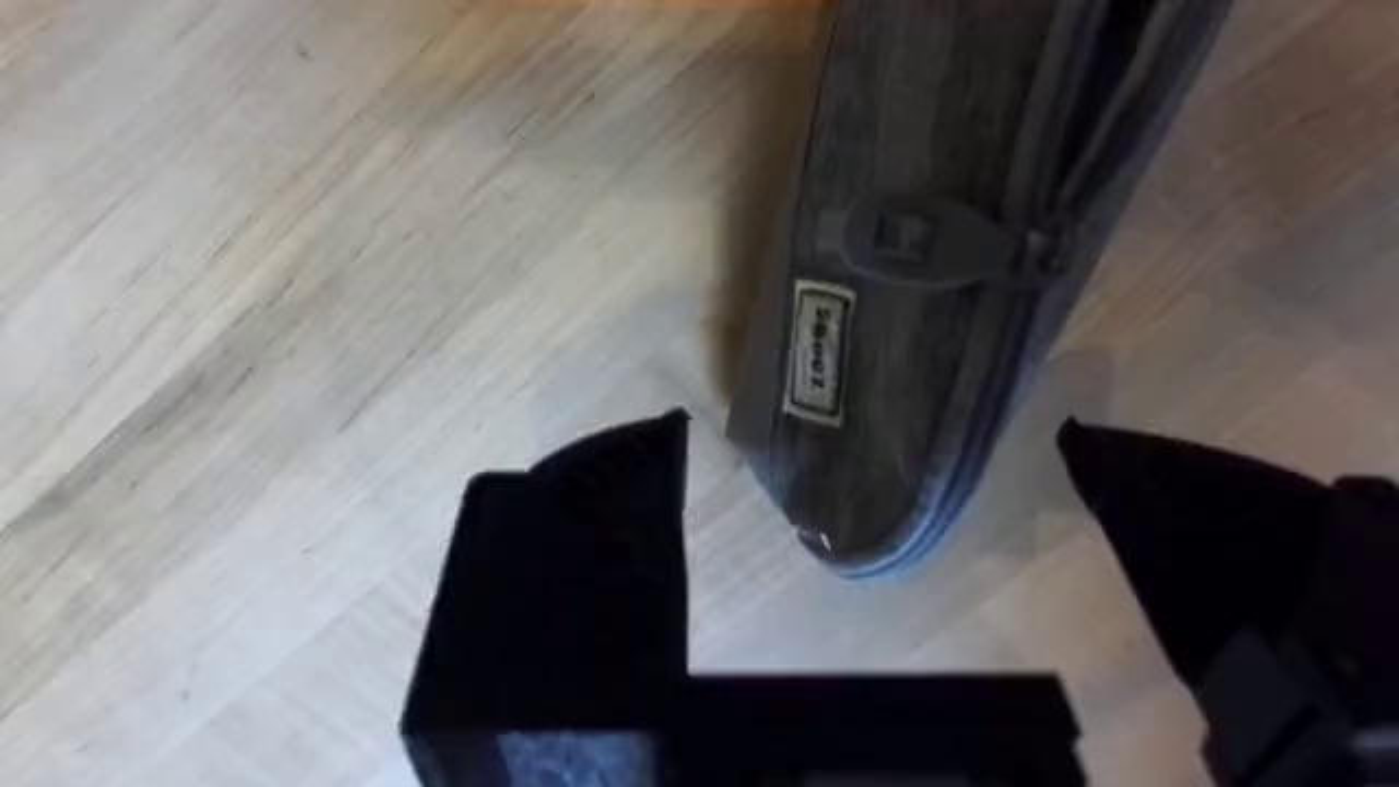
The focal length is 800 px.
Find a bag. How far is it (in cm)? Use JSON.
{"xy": [997, 101], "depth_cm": 17.6}
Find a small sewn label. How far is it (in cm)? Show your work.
Pixel: (823, 313)
Edge pixels: (812, 421), (826, 284)
Size in pixels = √((826 − 812)² + (421 − 284)²) = 138 px
Actual size ≈ 3.7 cm
Distance from the camera = focal length × actual size ÷ size in pixels = 800 × 3.7 ÷ 138 = 21.4 cm
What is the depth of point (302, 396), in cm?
25.3
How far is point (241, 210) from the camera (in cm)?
24.0
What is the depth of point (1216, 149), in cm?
24.3
